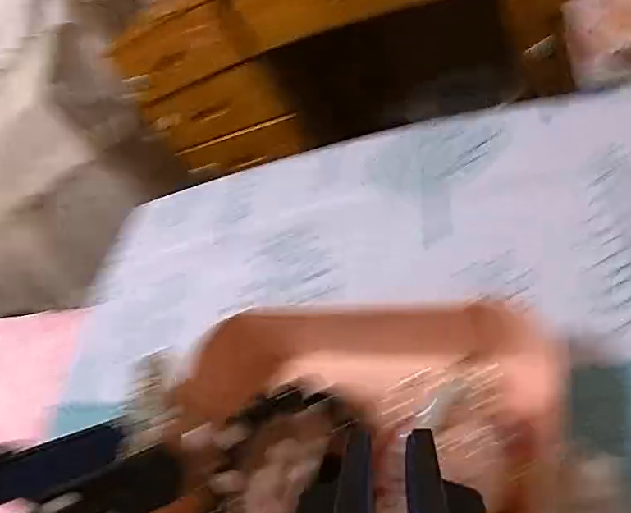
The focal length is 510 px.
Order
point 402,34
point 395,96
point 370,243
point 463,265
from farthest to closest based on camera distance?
point 395,96 → point 402,34 → point 370,243 → point 463,265

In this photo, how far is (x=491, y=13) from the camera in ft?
2.909

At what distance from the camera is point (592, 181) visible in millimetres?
255

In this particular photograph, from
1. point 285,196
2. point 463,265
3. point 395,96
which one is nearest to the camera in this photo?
point 463,265

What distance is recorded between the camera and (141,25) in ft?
3.202

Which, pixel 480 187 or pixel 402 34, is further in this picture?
pixel 402 34

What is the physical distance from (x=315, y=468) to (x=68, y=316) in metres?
0.641

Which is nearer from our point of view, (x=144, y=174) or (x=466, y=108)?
(x=466, y=108)

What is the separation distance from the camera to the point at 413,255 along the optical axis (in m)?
0.284

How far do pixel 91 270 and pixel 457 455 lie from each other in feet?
5.080

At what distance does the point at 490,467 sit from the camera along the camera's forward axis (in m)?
0.172

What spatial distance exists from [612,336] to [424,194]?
0.498 feet

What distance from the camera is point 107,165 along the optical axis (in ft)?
3.862

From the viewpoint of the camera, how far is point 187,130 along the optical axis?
3.810 feet

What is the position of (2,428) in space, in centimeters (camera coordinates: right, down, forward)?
(-49.5, 24.3, 63.3)

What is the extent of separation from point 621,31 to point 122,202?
116.7 centimetres

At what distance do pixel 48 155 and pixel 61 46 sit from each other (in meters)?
0.287

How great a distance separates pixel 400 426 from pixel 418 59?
1.130 m

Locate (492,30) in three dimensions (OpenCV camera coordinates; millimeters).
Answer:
(361, -497, 958)

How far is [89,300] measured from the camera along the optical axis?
1.657 meters

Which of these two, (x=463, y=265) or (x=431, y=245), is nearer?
(x=463, y=265)

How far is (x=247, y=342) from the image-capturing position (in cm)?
26.2

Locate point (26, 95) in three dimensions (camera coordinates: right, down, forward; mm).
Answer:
(-726, -412, 1057)
